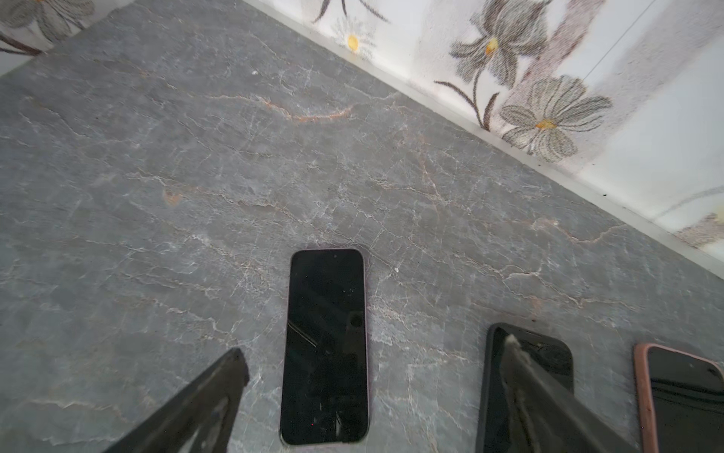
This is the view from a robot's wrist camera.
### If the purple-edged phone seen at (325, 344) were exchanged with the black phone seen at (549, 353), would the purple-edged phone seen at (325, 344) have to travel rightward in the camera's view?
Yes

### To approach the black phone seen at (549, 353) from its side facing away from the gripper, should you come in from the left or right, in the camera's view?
Right

